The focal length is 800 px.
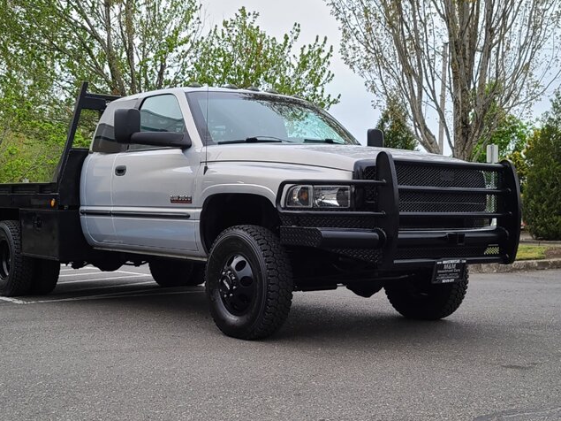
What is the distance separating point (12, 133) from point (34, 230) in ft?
60.9

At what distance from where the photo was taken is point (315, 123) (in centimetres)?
763

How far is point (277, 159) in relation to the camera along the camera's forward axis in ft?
20.0

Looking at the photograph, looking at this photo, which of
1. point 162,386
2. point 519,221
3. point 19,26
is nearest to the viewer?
point 162,386

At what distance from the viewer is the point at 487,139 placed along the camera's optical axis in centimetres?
1663

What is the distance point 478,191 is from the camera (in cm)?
638

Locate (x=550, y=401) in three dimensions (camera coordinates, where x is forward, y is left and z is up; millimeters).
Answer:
(4421, -1498, -1055)

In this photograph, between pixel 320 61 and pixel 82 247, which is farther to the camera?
pixel 320 61

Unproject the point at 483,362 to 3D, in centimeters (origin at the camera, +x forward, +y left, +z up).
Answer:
(545, -139, -104)

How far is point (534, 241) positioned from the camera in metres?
21.9

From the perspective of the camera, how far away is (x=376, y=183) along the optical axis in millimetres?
5568

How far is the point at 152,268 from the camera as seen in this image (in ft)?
33.2

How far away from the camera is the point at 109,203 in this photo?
7.81 m

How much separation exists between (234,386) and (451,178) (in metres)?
2.61

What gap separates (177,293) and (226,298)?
11.6 feet

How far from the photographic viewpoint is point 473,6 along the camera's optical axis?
49.1 ft

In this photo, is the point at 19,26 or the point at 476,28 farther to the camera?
the point at 19,26

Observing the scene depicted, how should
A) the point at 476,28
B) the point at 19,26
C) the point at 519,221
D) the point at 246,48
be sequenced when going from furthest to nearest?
the point at 246,48 > the point at 19,26 > the point at 476,28 > the point at 519,221

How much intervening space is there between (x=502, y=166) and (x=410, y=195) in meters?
1.20

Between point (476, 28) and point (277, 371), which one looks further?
point (476, 28)

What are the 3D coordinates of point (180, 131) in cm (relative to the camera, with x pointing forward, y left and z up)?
(712, 89, 71)

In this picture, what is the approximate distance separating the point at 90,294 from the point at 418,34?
9.03 m

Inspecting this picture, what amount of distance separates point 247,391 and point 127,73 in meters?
16.7
